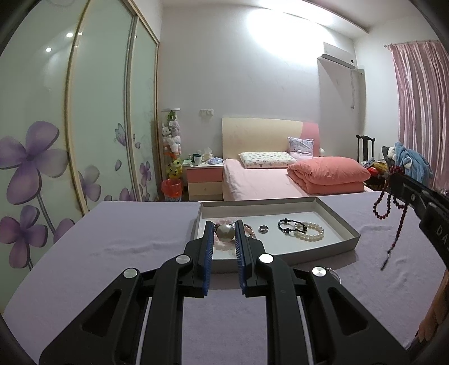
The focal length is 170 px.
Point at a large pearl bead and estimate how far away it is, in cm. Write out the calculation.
Location: (225, 232)
Endpoints: (225, 223), (225, 242)
Span in the image = 242 − 223 = 19 px
Actual span ≈ 1.4 cm
Distance = focal length × actual span ÷ span in the image = 170 × 1.4 ÷ 19 = 12.5 cm
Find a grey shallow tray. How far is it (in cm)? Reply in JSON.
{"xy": [273, 241], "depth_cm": 32.3}
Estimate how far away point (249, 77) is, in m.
2.025
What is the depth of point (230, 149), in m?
2.248
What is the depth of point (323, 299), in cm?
4.3
